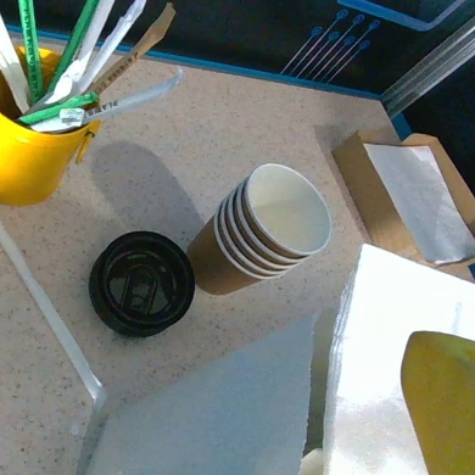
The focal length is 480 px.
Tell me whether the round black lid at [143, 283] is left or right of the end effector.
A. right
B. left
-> B
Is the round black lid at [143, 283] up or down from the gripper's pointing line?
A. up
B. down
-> B
